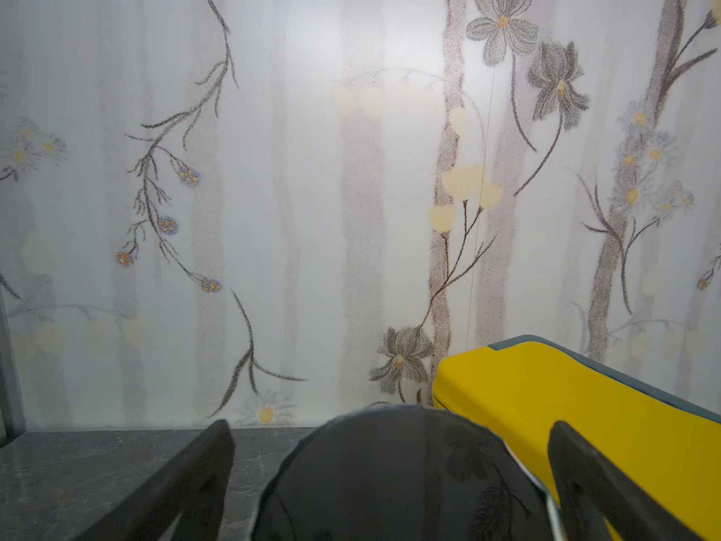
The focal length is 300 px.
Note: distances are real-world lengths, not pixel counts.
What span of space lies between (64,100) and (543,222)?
0.587 m

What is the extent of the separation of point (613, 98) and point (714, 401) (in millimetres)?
492

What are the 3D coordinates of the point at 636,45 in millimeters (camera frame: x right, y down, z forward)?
(370, -282, 359)

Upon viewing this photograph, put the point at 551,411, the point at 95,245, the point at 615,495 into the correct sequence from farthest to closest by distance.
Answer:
the point at 95,245, the point at 551,411, the point at 615,495

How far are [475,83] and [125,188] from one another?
43.8 cm

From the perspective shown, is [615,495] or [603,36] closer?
[615,495]

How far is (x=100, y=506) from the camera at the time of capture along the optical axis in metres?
0.309

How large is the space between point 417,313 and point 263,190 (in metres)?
0.248

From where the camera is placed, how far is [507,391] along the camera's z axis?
8.64 inches

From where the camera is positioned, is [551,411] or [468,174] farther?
[468,174]

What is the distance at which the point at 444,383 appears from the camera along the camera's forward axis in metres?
0.244

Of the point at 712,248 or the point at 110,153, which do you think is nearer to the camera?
the point at 110,153

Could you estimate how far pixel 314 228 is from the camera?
0.394 meters

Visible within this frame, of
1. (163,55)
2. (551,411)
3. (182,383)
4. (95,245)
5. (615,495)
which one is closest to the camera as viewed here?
(615,495)

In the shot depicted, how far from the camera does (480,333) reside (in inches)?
16.58

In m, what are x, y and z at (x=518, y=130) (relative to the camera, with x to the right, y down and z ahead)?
(0.213, -0.175, 0.380)

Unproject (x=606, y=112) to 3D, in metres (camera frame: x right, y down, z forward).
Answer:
(0.339, -0.203, 0.375)

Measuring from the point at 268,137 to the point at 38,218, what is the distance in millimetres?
269

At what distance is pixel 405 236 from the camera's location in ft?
1.312

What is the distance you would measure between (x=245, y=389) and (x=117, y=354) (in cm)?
15.8

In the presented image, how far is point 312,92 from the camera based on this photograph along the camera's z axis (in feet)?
1.206

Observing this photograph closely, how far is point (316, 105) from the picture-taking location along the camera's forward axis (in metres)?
0.370

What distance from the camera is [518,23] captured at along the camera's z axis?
0.359 metres
